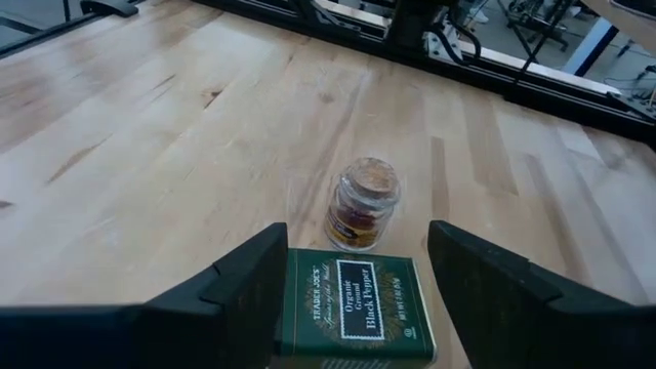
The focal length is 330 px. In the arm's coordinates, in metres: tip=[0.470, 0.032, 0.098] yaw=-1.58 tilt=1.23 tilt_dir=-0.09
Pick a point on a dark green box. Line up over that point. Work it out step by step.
Dark green box: at (354, 326)
Where the gripper would land: (317, 333)
Error right in the picture ≈ 0.018 m
Error up in the picture ≈ 0.005 m
Picture right, in the arm's axes = (cos(yaw), sin(yaw)) = (cos(-1.58), sin(-1.58)) = (-0.009, -1.000)
Picture up, in the arm's axes = (-sin(yaw), cos(yaw)) = (1.000, -0.009)
Move = error right × picture right + error up × picture up = 0.018 × (-0.009, -1.000) + 0.005 × (1.000, -0.009) = (0.005, -0.018) m
Target = tip + move = (0.470, 0.032) + (0.005, -0.018) = (0.475, 0.014) m
Distance to move = √(0.005² + (-0.018)²) = 0.019 m
Already lined up (within 0.02 m)? 0.019 < 0.02, so yes
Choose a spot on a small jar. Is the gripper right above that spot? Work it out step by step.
Small jar: at (365, 196)
Where the gripper would land: (317, 333)
Error right in the picture ≈ 0.022 m
Error up in the picture ≈ 0.073 m
Picture right, in the arm's axes = (cos(yaw), sin(yaw)) = (cos(-1.58), sin(-1.58)) = (-0.009, -1.000)
Picture up, in the arm's axes = (-sin(yaw), cos(yaw)) = (1.000, -0.009)
Move = error right × picture right + error up × picture up = 0.022 × (-0.009, -1.000) + 0.073 × (1.000, -0.009) = (0.073, -0.023) m
Target = tip + move = (0.470, 0.032) + (0.073, -0.023) = (0.543, 0.009) m
Distance to move = √(0.073² + (-0.023)²) = 0.077 m
Lined up (within 0.02 m)? 0.077 ≥ 0.02, so no
